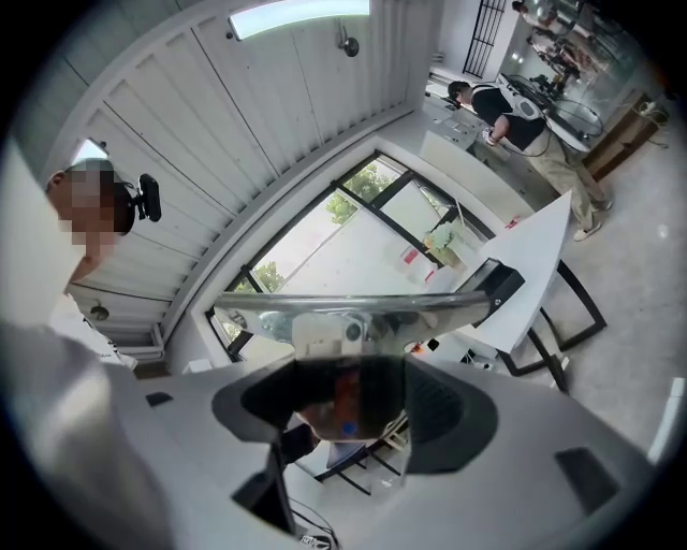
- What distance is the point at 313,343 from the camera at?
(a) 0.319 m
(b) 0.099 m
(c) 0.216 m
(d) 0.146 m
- b
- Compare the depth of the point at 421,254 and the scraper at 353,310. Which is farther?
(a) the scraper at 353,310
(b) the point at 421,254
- b
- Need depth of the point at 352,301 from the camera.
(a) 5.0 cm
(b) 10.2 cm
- b
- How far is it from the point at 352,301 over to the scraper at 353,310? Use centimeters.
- 0.6 cm
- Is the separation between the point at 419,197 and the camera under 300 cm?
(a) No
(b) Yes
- b
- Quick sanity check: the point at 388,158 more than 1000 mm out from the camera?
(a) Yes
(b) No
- a
